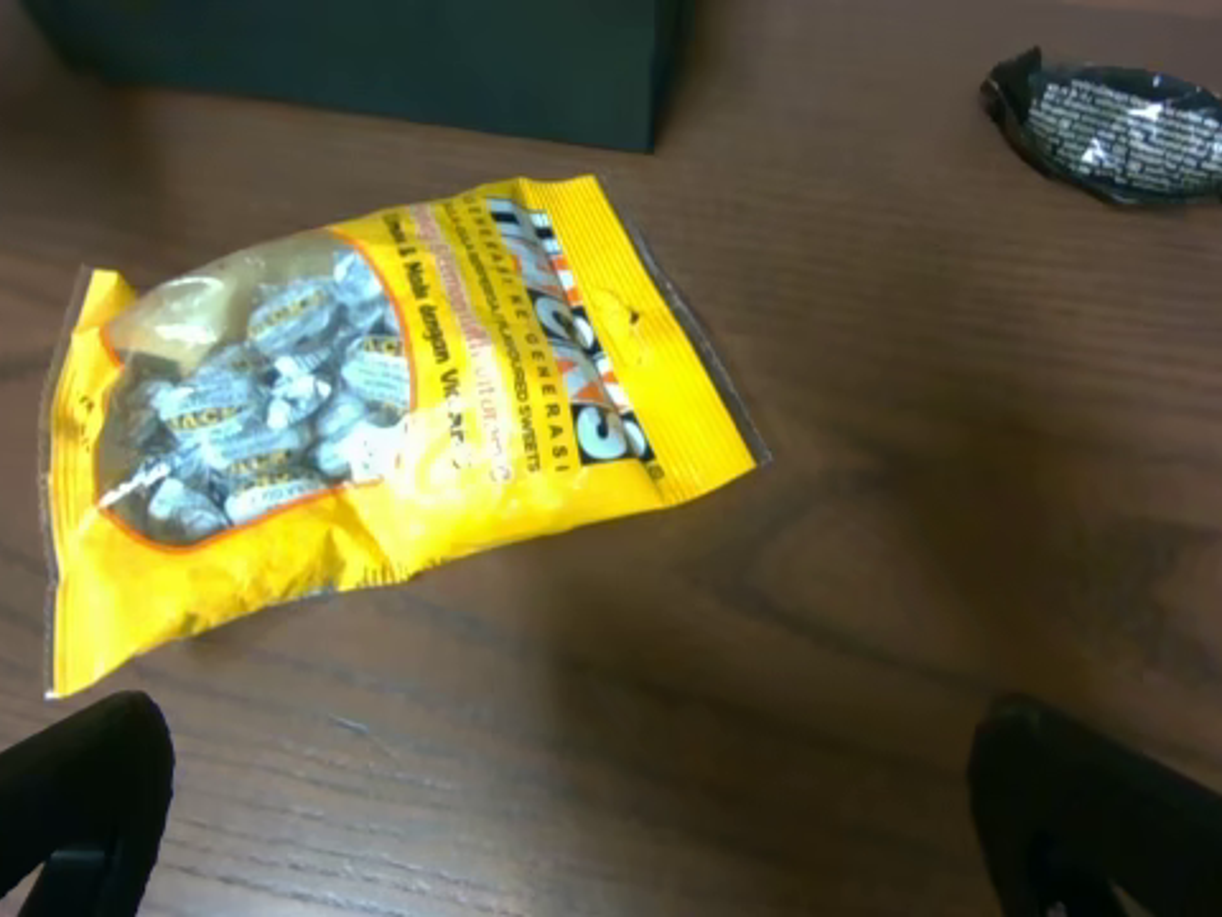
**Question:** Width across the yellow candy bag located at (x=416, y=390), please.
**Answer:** Edge to edge, the yellow candy bag located at (x=416, y=390) spans 0.090 m.

